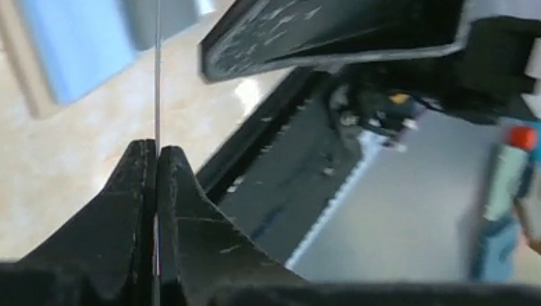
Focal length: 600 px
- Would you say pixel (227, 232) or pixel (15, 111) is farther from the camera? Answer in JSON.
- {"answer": "pixel (15, 111)"}
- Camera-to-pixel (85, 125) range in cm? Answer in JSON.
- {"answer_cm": 36.7}
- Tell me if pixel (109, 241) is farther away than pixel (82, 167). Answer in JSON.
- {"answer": false}
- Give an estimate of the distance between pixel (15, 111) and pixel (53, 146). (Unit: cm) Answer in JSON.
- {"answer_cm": 3.5}
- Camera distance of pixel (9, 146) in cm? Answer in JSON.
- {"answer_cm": 32.8}
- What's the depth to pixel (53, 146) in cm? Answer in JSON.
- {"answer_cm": 35.2}
